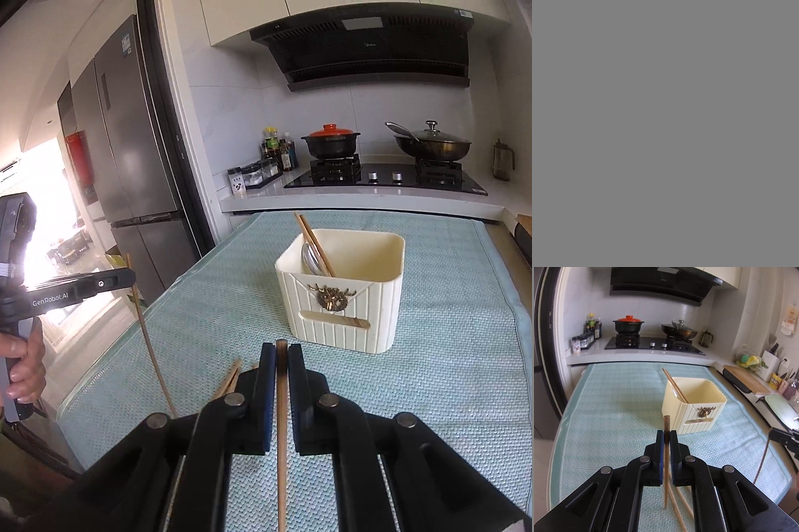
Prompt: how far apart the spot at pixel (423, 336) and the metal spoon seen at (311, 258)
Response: 21.3 cm.

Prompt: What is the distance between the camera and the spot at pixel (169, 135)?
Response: 83.5 cm.

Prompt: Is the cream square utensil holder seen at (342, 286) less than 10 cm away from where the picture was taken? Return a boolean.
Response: False

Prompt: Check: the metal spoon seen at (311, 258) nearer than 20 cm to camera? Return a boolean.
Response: False

